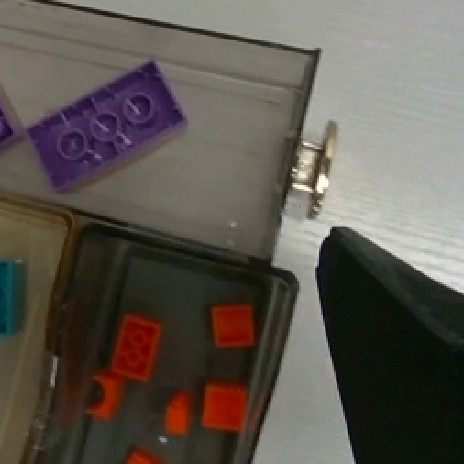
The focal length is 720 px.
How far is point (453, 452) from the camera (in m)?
0.084
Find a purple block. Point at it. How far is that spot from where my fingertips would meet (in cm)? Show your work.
Where the fingertips would meet: pixel (142, 247), depth ≈ 14.9 cm
Purple block: pixel (125, 118), depth ≈ 30.9 cm
Ahead = object depth − fingertip depth = 30.9 − 14.9 = 16.0 cm
Right of the fingertips ≈ -0.9 cm
Down from the fingertips ≈ -3.0 cm
Distance = √(ahead² + right² + down²) = √(16.0² + (-0.9)² + (-3.0)²) = 16.3 cm
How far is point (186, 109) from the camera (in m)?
0.324
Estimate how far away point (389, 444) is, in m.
0.106
